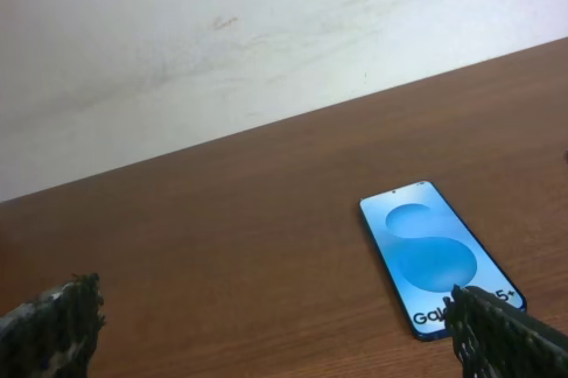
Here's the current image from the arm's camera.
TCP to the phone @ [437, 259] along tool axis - 16.1 centimeters
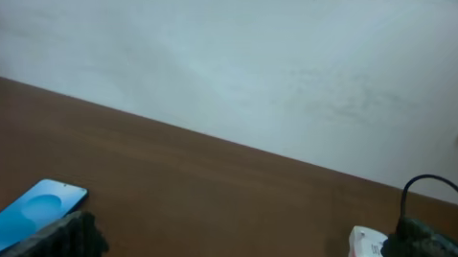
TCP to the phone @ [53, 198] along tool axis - 26.6 centimeters
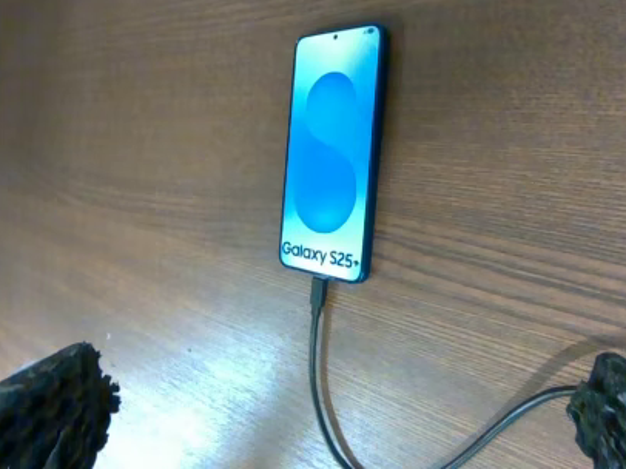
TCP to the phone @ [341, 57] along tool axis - 25.1 centimeters
